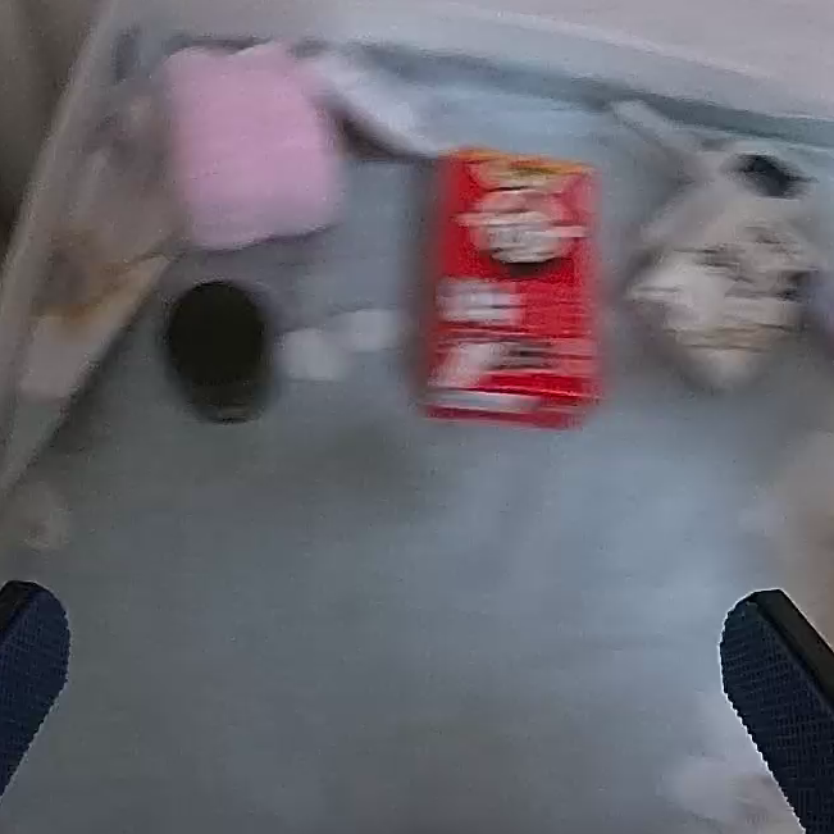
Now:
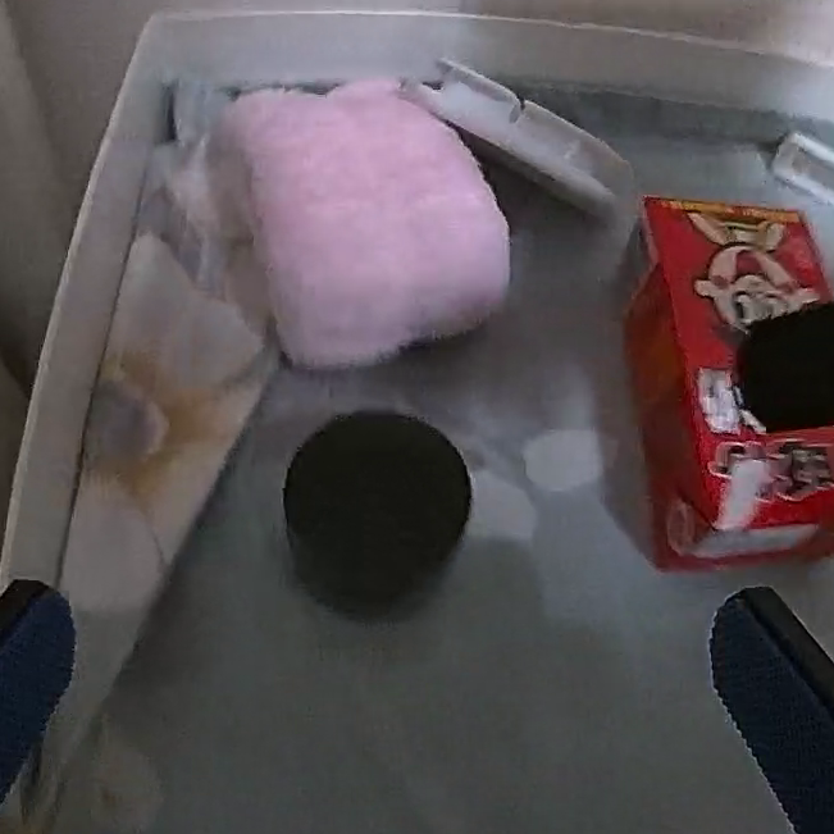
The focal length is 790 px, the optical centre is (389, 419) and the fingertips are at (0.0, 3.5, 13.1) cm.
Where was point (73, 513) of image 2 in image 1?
[30, 334]
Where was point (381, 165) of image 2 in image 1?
[258, 115]
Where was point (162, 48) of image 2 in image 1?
[123, 5]
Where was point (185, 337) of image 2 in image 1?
[117, 222]
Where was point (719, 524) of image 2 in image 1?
[440, 382]
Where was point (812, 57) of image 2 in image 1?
[644, 42]
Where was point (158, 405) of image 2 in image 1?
[94, 268]
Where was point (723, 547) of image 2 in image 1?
[461, 403]
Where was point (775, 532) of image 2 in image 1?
[492, 398]
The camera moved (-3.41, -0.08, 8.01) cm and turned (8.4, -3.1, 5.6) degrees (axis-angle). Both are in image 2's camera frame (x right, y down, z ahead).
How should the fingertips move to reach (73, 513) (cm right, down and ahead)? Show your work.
Match in image 1: (30, 334)
Lens distortion: too large to triangulate
Depth ≈ 15.3 cm
Right of the camera ≈ -6.5 cm
Down from the camera ≈ 1.9 cm
Offset = (right, down, depth) - fingertips = (-6.5, 1.9, 15.3) - (0.0, 3.5, 13.1) = (-6.5, -1.6, 2.2) cm
If I closed now, would that point be between the fingertips? no
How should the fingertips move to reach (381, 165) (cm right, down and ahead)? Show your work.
Match in image 1: (258, 115)
Lens distortion: too large to triangulate
Depth ≈ 18.2 cm
Right of the camera ≈ -0.2 cm
Down from the camera ≈ -6.1 cm
Offset = (right, down, depth) - fingertips = (-0.2, -6.1, 18.2) - (0.0, 3.5, 13.1) = (-0.2, -9.6, 5.1) cm
If I closed now, would that point be between the fingertips? no
